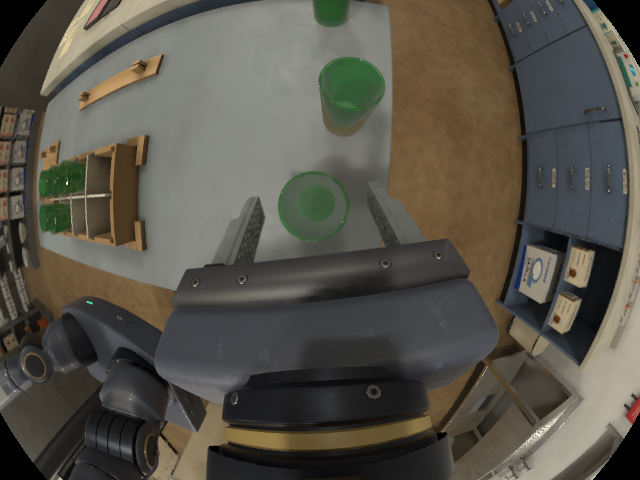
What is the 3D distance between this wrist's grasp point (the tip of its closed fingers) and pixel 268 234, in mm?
119

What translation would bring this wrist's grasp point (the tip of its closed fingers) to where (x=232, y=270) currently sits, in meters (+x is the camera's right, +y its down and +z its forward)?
(-0.029, 0.042, -0.083)

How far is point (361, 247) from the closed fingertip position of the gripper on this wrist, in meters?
0.123

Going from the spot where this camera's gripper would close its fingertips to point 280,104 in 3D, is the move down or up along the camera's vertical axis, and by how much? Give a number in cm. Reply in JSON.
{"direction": "up", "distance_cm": 13.5}

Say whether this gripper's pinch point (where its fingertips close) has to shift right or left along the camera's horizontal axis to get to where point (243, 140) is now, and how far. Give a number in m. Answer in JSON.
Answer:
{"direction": "left", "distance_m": 0.090}

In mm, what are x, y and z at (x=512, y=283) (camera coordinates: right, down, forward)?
(1308, 295, 1062)

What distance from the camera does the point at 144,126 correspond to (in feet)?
0.756

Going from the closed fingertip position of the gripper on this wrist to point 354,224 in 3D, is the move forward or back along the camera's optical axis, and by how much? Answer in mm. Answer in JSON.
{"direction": "forward", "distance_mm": 98}

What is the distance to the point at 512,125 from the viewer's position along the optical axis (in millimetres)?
950

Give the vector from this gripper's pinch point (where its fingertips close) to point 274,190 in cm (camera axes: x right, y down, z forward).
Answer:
(-5.0, -2.9, 9.1)

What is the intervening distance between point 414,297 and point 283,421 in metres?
0.048

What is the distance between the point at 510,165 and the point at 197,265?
5.605ft

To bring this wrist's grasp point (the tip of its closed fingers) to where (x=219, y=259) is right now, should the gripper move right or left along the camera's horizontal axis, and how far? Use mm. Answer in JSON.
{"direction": "left", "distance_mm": 47}

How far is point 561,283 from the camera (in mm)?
654

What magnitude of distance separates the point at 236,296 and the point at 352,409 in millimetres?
51

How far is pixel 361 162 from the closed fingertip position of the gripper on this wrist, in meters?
0.116

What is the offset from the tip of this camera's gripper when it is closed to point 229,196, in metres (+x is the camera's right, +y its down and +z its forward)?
(-0.108, -0.024, 0.092)

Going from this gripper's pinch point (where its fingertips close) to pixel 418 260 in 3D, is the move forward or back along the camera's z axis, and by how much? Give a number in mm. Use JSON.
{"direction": "back", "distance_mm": 90}

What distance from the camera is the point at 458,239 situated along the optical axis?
1.119 meters

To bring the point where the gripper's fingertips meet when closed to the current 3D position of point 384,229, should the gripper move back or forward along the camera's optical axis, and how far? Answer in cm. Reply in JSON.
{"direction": "back", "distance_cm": 4.0}
